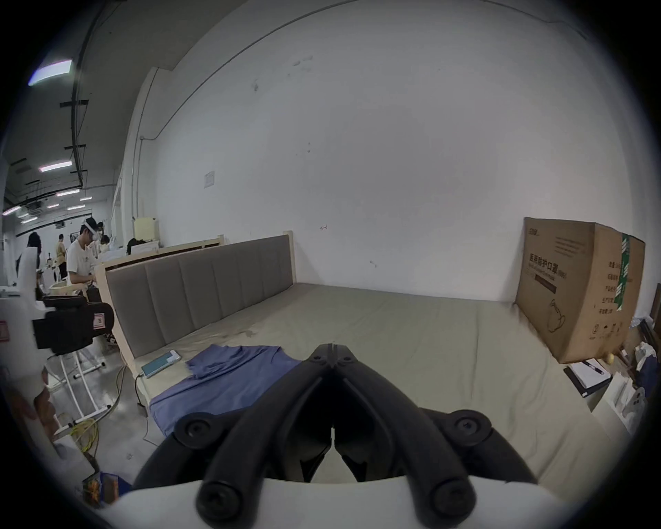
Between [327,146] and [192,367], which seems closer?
[192,367]

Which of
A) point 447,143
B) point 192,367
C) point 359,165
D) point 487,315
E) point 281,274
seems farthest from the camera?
point 281,274

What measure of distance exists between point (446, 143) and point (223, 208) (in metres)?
1.879

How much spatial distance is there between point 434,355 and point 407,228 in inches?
28.28

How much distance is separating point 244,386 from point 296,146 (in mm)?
1417

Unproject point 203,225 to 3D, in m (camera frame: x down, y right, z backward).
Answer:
(-0.444, -1.443, -1.900)

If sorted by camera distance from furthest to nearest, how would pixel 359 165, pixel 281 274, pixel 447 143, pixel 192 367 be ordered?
pixel 281 274
pixel 359 165
pixel 447 143
pixel 192 367

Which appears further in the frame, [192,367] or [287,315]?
[287,315]

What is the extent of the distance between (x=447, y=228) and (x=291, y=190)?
1049 millimetres

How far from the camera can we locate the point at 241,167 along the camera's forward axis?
1.475m

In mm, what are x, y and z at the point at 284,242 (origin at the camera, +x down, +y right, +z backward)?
(-153, -310, -1299)

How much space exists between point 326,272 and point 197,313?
33.41 inches

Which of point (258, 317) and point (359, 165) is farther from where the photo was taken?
point (359, 165)

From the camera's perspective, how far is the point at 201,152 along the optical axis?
1.706m

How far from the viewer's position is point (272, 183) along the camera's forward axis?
1.375 metres

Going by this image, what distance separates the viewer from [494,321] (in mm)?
661

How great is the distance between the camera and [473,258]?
0.905 meters

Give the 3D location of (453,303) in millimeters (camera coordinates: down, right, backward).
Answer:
(206, 661, -909)

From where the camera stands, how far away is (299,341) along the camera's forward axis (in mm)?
691

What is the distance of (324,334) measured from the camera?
729 mm

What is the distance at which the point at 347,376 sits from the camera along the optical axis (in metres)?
0.076

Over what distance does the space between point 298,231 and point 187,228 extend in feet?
6.003

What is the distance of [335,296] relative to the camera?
111.9 cm
